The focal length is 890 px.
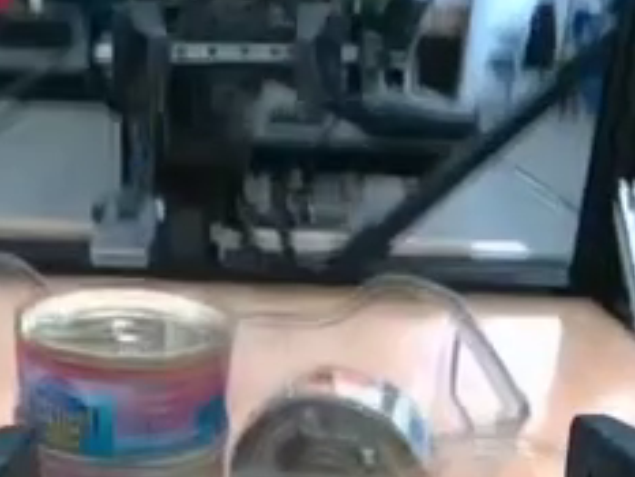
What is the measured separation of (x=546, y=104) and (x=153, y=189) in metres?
0.335

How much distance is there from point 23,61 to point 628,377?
2.801ft

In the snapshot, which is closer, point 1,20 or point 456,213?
point 456,213

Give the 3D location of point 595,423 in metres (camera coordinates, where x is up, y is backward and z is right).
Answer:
(-0.022, -0.106, 0.032)

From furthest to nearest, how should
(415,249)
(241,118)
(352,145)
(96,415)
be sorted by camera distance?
1. (352,145)
2. (415,249)
3. (241,118)
4. (96,415)

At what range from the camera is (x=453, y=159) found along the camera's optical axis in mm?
771

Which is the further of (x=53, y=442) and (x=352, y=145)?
(x=352, y=145)

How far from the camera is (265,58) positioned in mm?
581

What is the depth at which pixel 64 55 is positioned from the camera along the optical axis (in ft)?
3.850

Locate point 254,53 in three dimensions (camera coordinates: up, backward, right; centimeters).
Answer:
(12.0, -58.1, -4.2)

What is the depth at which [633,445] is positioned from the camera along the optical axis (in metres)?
0.097

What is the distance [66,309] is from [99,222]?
515mm

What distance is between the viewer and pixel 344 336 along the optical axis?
0.674m

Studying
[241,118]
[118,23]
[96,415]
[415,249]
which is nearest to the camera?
[96,415]

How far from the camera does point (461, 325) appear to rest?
28.34 inches

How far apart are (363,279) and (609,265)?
20.7 centimetres

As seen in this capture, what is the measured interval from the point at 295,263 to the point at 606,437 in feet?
2.222

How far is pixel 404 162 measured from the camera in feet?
3.801

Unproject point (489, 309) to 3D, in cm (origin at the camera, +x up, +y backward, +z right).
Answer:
(-6.1, -76.2, 14.2)

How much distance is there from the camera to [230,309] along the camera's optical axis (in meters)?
0.708

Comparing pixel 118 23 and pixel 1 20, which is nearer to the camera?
pixel 118 23

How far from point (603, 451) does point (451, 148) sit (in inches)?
42.41

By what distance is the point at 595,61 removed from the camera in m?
0.761
